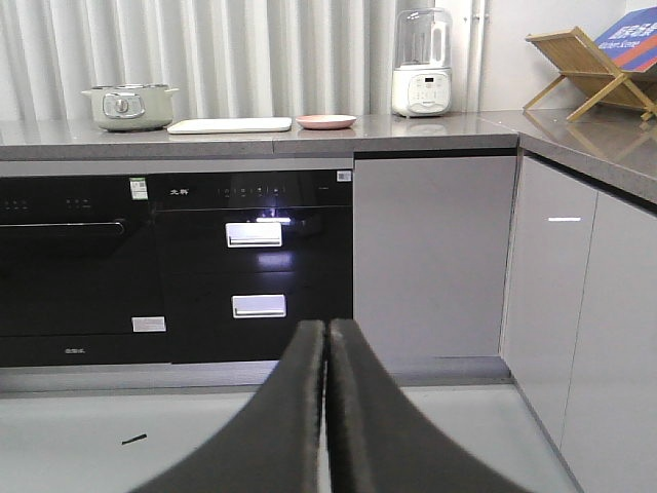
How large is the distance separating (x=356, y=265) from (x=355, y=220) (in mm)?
146

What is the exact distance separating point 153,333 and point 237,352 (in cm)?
27.3

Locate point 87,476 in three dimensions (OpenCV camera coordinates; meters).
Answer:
(-0.638, 0.647, 1.360)

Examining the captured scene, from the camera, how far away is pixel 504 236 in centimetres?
153.2

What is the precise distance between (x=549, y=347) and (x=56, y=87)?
2.012 meters

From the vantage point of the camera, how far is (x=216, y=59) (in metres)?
2.006

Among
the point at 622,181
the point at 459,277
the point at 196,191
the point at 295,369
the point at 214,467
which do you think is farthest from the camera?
the point at 459,277

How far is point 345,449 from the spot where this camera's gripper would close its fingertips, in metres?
0.042

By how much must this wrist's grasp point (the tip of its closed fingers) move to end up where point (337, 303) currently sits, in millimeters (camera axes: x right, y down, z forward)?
(27, 197, 1487)

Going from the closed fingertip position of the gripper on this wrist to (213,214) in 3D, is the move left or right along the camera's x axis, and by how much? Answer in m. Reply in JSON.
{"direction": "left", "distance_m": 0.341}

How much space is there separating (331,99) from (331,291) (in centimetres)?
82.1

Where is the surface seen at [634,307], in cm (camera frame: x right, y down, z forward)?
(54.1, 13.4, 90.9)

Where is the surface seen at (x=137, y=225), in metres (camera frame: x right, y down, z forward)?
(-0.565, -0.019, 1.509)

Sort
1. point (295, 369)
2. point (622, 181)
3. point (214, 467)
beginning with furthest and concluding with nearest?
point (622, 181), point (295, 369), point (214, 467)

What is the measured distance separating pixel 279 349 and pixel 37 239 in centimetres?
80.0

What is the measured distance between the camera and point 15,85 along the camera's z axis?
2.031m

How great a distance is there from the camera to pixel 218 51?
1986 millimetres

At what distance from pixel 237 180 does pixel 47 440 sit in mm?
940

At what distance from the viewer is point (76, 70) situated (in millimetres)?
2013

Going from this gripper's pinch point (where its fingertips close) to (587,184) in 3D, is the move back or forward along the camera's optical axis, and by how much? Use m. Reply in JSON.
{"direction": "forward", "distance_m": 0.935}

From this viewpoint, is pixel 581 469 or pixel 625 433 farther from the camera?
pixel 581 469

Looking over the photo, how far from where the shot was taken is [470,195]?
1.486 m

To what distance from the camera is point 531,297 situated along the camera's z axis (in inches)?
53.13

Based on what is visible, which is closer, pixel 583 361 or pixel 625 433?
pixel 625 433

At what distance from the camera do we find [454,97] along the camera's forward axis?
1871 mm

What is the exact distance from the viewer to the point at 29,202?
1.481 m

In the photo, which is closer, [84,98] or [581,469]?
[581,469]
